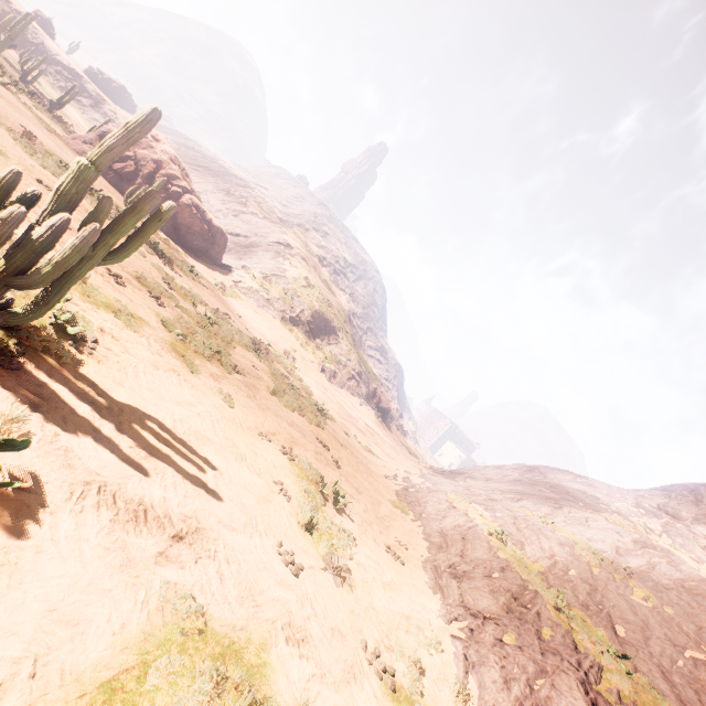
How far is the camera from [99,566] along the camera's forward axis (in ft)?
12.1

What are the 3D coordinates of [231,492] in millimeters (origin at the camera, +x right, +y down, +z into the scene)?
(-2308, 2642, 6684)

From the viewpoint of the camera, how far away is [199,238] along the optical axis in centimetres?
2736

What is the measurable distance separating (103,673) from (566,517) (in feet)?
79.7

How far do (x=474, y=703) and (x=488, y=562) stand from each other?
5947 mm

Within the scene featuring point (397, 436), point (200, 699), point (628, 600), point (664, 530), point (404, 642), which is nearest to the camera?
point (200, 699)

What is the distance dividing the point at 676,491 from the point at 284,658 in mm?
45435

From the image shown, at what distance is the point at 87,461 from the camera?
15.2 ft

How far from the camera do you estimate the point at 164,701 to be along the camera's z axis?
3.21 metres

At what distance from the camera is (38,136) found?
17.5 meters

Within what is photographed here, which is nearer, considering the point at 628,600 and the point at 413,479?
the point at 628,600

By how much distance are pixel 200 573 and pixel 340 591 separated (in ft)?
11.5

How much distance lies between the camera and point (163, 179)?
17.5 metres

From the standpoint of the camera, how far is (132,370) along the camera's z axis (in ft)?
24.0

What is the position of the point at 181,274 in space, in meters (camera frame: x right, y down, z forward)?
(-9.25, -4.25, 19.03)

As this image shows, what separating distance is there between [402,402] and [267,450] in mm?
71874

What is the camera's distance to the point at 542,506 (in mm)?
22203

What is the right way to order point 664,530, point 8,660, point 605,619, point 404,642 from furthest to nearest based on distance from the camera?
point 664,530 > point 605,619 > point 404,642 > point 8,660

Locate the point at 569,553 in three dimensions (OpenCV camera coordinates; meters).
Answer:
(9.38, 8.67, 15.28)

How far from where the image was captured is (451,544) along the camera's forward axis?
1355cm

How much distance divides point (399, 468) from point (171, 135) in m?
74.5

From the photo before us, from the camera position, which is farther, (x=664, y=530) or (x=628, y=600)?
(x=664, y=530)

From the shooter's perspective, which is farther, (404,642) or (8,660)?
(404,642)
